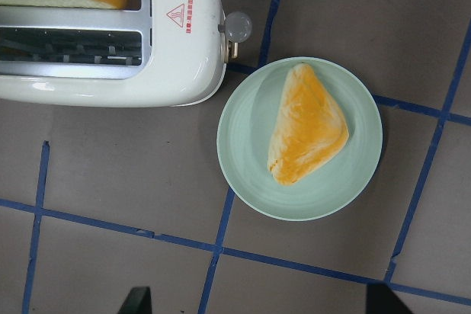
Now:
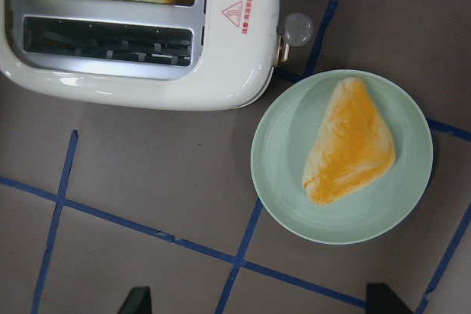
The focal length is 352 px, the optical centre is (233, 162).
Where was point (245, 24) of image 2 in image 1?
[188, 25]
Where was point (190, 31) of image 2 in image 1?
[139, 33]
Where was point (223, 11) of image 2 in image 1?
[168, 14]
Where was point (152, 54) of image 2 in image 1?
[108, 56]
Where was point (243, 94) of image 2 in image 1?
[195, 86]
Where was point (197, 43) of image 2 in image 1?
[146, 44]
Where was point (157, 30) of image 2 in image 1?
[109, 33]
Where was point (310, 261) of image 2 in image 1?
[284, 240]
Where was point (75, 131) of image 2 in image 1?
[46, 142]
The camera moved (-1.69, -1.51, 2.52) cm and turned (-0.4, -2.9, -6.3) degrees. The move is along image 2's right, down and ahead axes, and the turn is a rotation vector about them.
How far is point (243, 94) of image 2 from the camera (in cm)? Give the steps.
Match in image 1: (195, 86)
Lens distortion: small
With the camera's turn undone = (195, 86) rotated by (0.4, 2.9, 6.3) degrees = (222, 81)
Disparity in x = 222 − 243 = -21 px
Pixels from centre = 222 − 233 = -11 px
Depth = (focal length × move right − pixels from centre × move ahead) / disparity = (352 × (-1.69) − (-11) × 2.52) / (-21) = (-594.88 − (-27.72)) / (-21) = -567.16 / (-21) = 27.0 cm
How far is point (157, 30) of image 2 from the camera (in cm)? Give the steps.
Match in image 1: (109, 33)
Lens distortion: small
With the camera's turn undone = (109, 33) rotated by (0.4, 2.9, 6.3) degrees = (143, 20)
Disparity in x = 143 − 157 = -14 px
Pixels from centre = 143 − 233 = -90 px
Depth = (focal length × move right − pixels from centre × move ahead) / disparity = (352 × (-1.69) − (-90) × 2.52) / (-14) = (-594.88 − (-226.8)) / (-14) = -368.08 / (-14) = 26.3 cm
